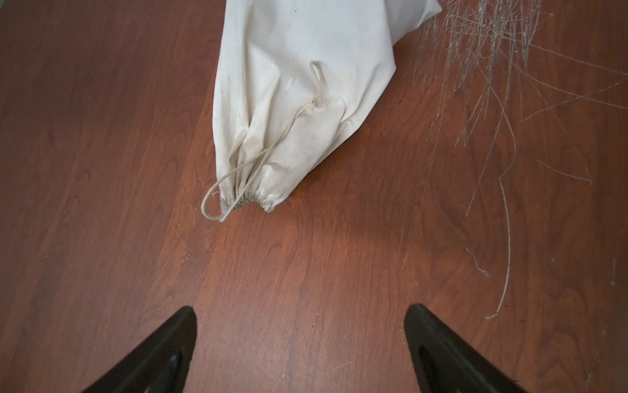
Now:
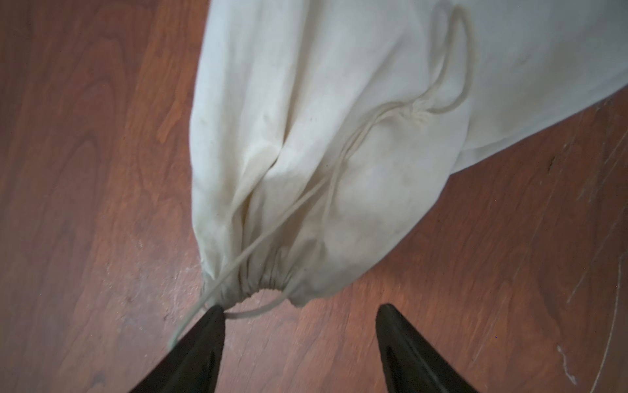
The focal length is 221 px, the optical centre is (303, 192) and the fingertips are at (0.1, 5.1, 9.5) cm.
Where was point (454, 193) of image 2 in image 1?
[370, 154]
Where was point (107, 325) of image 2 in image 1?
[177, 258]
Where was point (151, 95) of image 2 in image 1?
[202, 133]
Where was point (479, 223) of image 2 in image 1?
[389, 170]
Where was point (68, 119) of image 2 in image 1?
[165, 152]
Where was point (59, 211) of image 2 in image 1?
[157, 197]
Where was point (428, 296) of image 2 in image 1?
[363, 221]
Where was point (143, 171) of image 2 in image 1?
[197, 171]
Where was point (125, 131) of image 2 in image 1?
[190, 152]
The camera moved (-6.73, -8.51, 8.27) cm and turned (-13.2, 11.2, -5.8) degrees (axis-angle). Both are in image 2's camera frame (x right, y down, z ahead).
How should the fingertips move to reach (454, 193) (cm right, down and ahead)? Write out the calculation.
Same point in image 1: (370, 154)
Lens distortion: small
With the camera's turn undone = (370, 154) rotated by (13.2, -11.2, 5.8) degrees = (334, 106)
Disparity in x = 334 - 454 = -120 px
Pixels from centre = 334 - 303 = 31 px
Depth = (focal length · move right - pixels from centre · move ahead) / disparity = (221 · (-6.73) - 31 · 8.27) / (-120) = (-1487.33 - 256.37) / (-120) = -1743.7 / (-120) = 14.5 cm
Right of the camera = (x - centre x) · depth / focal length = (454 - 303) · 14.5 / 221 = 9.9 cm
Down from the camera = (y - centre y) · depth / focal length = (193 - 192) · 14.5 / 221 = 0.1 cm
From the fingertips = (right, down, depth) - fingertips = (9.9, 0.1, 14.5) - (0.1, 5.1, 9.5) = (9.8, -5.0, 5.0) cm
Between the fingers? no
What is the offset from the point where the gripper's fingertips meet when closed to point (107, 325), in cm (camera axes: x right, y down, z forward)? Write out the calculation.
Same point in image 1: (177, 258)
Lens distortion: small
With the camera's turn undone = (177, 258) rotated by (13.2, -11.2, 5.8) degrees = (114, 194)
Disparity in y = 194 - 325 = -131 px
Pixels from centre = 194 - 192 = 2 px
Depth = (focal length · move down - pixels from centre · move ahead) / disparity = (221 · (-8.51) - 2 · 8.27) / (-131) = (-1880.71 - 16.54) / (-131) = -1897.25 / (-131) = 14.5 cm
Right of the camera ≈ -12.8 cm
Down from the camera ≈ 8.1 cm
From the fingertips = (right, down, depth) - fingertips = (-12.8, 8.1, 14.5) - (0.1, 5.1, 9.5) = (-12.9, 3.0, 5.0) cm
Between the fingers? no
